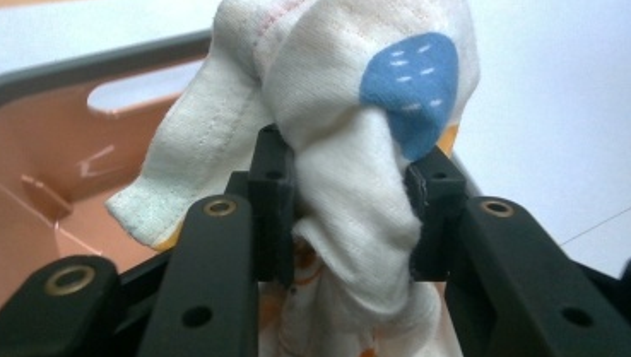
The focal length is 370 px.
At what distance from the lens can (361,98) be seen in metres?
0.078

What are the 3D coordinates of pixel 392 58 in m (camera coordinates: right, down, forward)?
(0.016, -0.025, 0.078)

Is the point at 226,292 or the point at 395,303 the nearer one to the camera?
the point at 226,292

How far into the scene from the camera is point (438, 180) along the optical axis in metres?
0.078

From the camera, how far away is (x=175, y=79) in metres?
0.258

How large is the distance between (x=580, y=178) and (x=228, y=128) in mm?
309

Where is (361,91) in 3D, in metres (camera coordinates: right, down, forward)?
(0.010, -0.018, 0.077)

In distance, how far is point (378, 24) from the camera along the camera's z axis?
3.14 inches

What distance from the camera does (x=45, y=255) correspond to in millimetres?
185

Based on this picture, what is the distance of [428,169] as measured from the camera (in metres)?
0.081

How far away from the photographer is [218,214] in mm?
74

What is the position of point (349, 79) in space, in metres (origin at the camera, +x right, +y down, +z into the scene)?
(0.007, -0.021, 0.078)

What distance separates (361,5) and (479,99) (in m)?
0.269

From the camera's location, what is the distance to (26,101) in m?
0.151

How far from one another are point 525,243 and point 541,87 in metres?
0.330

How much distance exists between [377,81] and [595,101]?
36.7 cm

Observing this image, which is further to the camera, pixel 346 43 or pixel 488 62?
pixel 488 62

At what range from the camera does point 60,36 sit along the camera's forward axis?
0.851 feet

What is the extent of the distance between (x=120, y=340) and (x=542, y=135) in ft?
1.120

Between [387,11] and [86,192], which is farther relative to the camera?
[86,192]

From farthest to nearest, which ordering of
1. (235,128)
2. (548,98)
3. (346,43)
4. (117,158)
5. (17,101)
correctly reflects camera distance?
(548,98) → (117,158) → (17,101) → (235,128) → (346,43)

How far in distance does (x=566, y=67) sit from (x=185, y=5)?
35.0 cm

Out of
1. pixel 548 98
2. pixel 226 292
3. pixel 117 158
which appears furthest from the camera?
pixel 548 98
